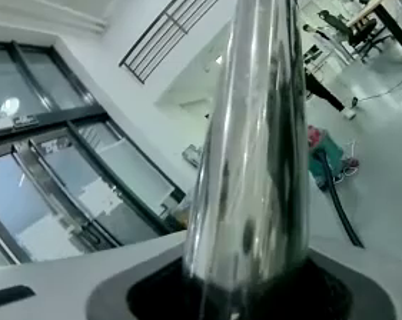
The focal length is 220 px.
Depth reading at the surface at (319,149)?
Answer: Approx. 1.39 m.
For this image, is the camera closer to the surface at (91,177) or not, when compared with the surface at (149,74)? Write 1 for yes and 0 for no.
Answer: 1
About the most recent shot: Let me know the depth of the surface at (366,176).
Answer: Approx. 1.17 m.
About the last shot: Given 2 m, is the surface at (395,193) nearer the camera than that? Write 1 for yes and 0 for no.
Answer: 1
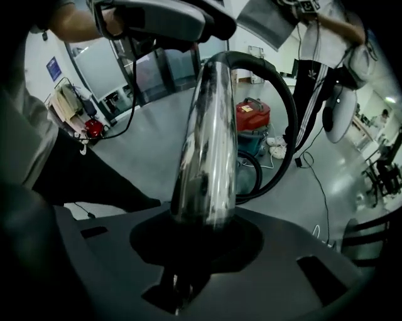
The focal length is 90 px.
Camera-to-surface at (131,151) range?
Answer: Approx. 1.10 m.
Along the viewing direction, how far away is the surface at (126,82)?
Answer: Approx. 1.48 m.
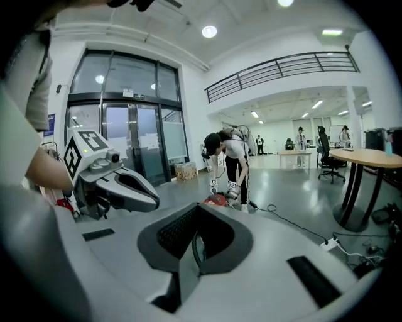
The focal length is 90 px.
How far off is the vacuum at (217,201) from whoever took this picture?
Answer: Approx. 0.84 m.
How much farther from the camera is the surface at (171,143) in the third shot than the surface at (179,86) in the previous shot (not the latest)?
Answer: 1.08 m.
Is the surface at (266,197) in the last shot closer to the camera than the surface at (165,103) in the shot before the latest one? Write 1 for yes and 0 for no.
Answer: 1
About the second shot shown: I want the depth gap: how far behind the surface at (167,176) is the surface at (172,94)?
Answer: Approx. 1.32 m.
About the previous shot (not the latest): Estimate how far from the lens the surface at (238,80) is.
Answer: Approx. 2.19 m.
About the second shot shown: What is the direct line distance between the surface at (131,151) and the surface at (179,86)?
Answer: Approx. 2.02 m.
